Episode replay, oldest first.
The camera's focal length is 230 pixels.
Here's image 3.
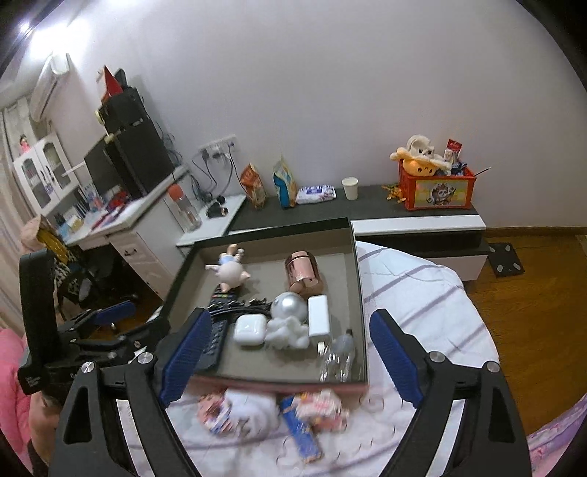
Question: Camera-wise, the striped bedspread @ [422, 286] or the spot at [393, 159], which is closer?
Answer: striped bedspread @ [422, 286]

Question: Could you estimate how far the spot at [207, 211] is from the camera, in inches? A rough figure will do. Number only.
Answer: 45

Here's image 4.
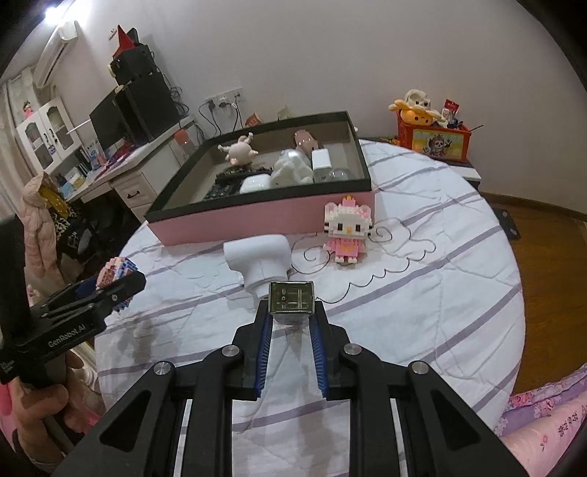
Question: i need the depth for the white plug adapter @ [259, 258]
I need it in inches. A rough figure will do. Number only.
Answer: 7

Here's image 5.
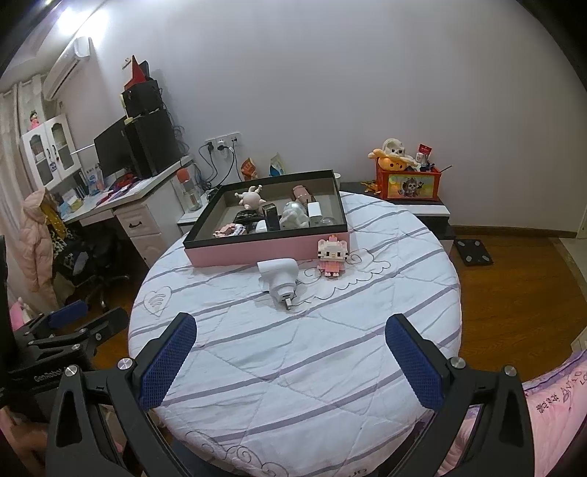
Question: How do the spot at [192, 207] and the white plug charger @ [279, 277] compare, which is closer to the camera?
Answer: white plug charger @ [279, 277]

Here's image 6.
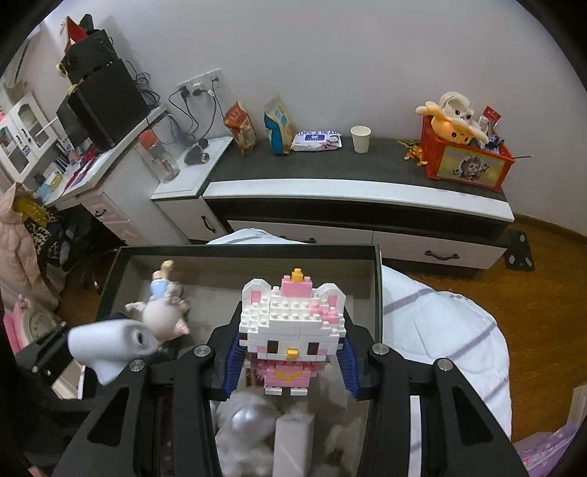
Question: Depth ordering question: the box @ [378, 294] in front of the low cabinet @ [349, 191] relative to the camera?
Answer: Yes.

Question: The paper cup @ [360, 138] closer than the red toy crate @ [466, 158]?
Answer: No.

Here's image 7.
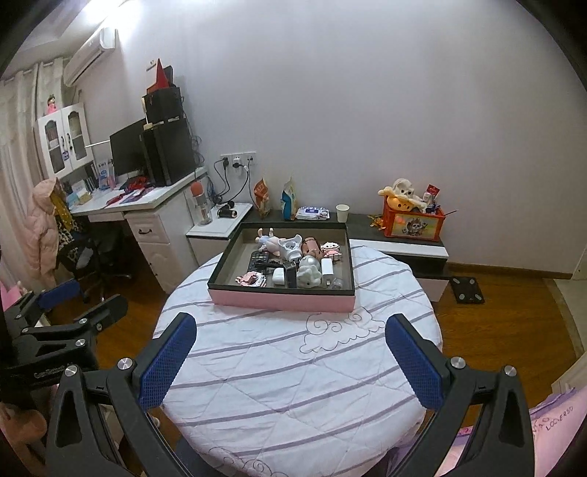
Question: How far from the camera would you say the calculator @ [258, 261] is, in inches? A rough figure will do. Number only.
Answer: 20

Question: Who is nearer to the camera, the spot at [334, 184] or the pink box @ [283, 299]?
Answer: pink box @ [283, 299]

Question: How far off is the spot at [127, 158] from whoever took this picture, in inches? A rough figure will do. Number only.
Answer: 50

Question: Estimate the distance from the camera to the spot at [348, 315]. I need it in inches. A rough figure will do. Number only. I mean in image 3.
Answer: 11

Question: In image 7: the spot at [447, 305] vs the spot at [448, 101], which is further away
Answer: spot at [447, 305]

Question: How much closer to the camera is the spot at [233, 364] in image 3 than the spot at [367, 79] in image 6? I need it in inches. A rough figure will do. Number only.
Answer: 13

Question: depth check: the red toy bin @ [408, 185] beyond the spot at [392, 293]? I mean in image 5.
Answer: Yes.

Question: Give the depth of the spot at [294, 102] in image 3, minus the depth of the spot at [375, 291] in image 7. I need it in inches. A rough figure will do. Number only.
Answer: 17

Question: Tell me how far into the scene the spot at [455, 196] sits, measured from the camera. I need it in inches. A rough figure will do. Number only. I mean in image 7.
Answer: 43

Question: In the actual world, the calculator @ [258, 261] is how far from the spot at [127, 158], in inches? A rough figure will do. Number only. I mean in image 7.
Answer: 61

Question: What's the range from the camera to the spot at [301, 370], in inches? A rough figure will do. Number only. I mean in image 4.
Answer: 6

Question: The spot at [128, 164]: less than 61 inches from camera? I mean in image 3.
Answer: Yes.

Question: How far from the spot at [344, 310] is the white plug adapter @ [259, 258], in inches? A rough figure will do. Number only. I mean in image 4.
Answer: 3

